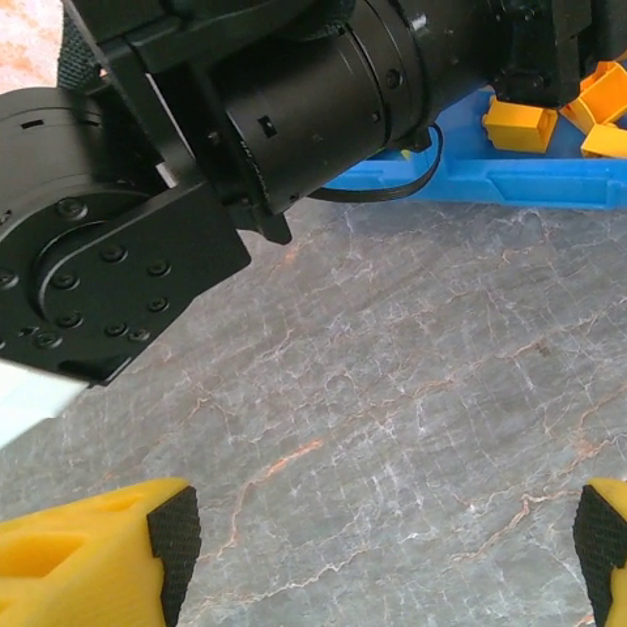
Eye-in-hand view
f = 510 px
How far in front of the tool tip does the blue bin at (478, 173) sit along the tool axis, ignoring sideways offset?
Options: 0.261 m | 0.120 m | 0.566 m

0.261 m

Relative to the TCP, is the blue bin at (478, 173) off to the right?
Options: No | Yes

Yes

